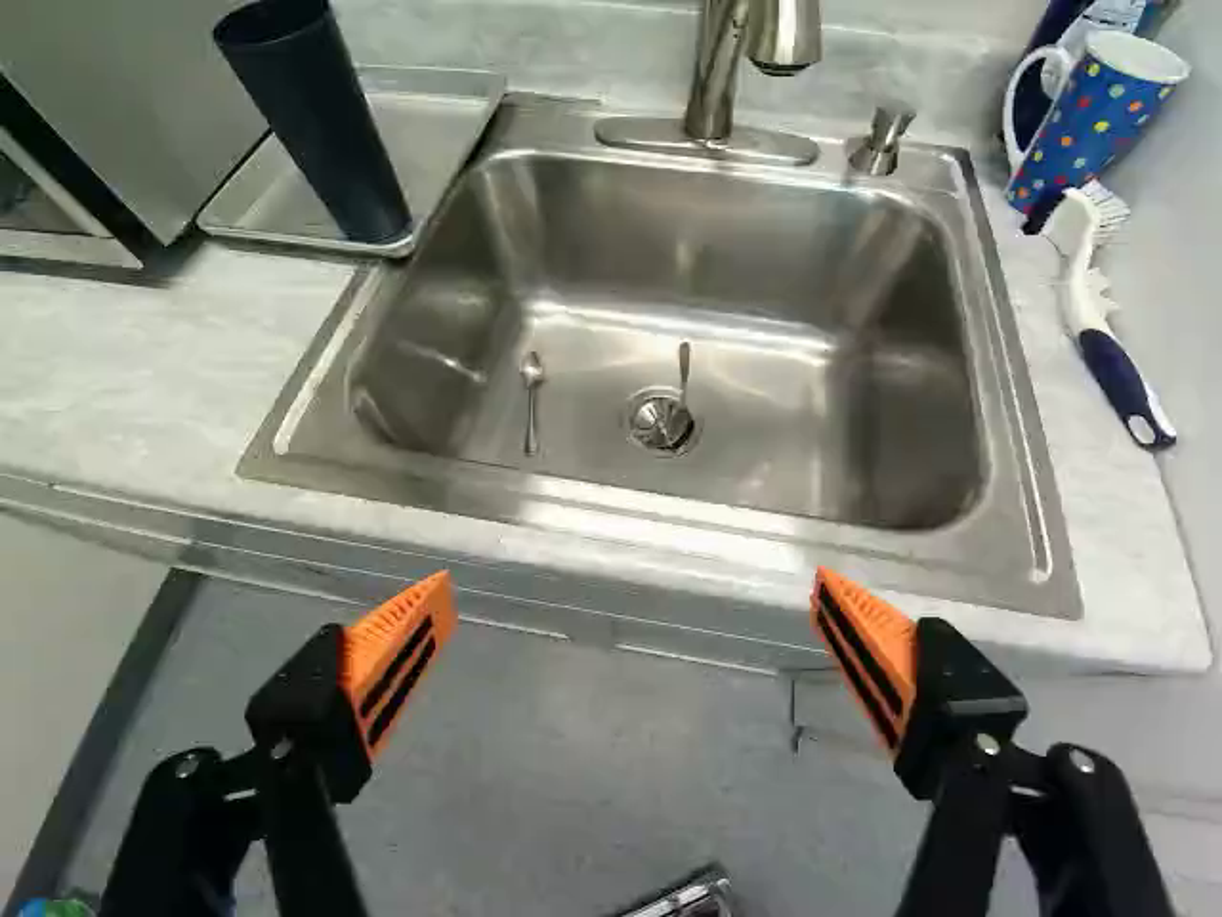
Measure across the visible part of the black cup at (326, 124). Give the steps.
True size ≈ 7.8 cm
Edges: (281, 142), (370, 107)
Size in the image = √((370 - 281)² + (142 - 107)²) = 96 px
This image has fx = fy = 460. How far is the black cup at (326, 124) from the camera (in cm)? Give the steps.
Distance from the camera = focal length × true size / size in the image = 460 × 7.8 / 96 = 37.4 cm
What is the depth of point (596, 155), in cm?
53.1
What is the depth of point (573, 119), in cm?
55.7
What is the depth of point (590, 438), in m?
0.62
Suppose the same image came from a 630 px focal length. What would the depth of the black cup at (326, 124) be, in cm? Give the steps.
Distance from the camera = focal length × true size / size in the image = 630 × 7.8 / 96 = 51.2 cm
